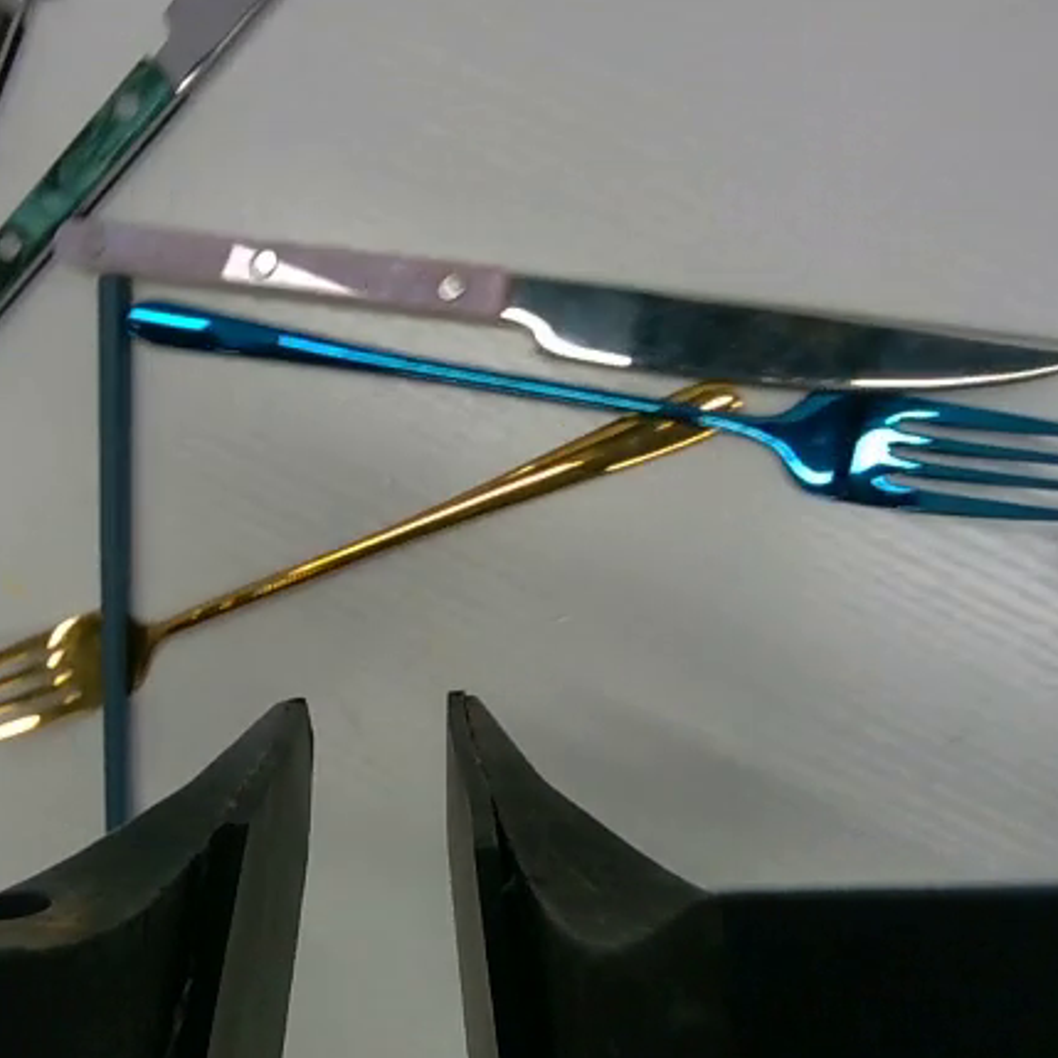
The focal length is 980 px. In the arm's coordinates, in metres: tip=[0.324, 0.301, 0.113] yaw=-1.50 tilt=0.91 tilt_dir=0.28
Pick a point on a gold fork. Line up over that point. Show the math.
Gold fork: pixel (43, 681)
Going straight down, the gripper lands at: (482, 676)
Gap right in the image ≈ -0.118 m
Gap up in the image ≈ -0.002 m
Image right, in the arm's axes = (cos(yaw), sin(yaw)) = (cos(-1.50), sin(-1.50)) = (0.071, -0.997)
Image up, in the arm's axes = (-sin(yaw), cos(yaw)) = (0.997, 0.071)
Move = gap right * image right + gap up * image up = -0.118 * (0.071, -0.997) + (-0.002) * (0.997, 0.071) = (-0.010, 0.118) m
Goal = tip + move = (0.324, 0.301) + (-0.010, 0.118) = (0.314, 0.419) m
Length of the move = sqrt((-0.010)^2 + 0.118^2) = 0.118 m
Lined up before the move (within 0.02 m)? 0.118 >= 0.02, so no
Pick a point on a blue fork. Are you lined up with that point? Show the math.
Blue fork: pixel (854, 447)
Going straight down, the gripper lands at: (482, 676)
Gap right in the image ≈ 0.081 m
Gap up in the image ≈ 0.049 m
Image right, in the arm's axes = (cos(yaw), sin(yaw)) = (cos(-1.50), sin(-1.50)) = (0.071, -0.997)
Image up, in the arm's axes = (-sin(yaw), cos(yaw)) = (0.997, 0.071)
Move = gap right * image right + gap up * image up = 0.081 * (0.071, -0.997) + 0.049 * (0.997, 0.071) = (0.055, -0.077) m
Goal = tip + move = (0.324, 0.301) + (0.055, -0.077) = (0.379, 0.224) m
Length of the move = sqrt(0.055^2 + (-0.077)^2) = 0.095 m
Lined up (within 0.02 m)? 0.095 >= 0.02, so no
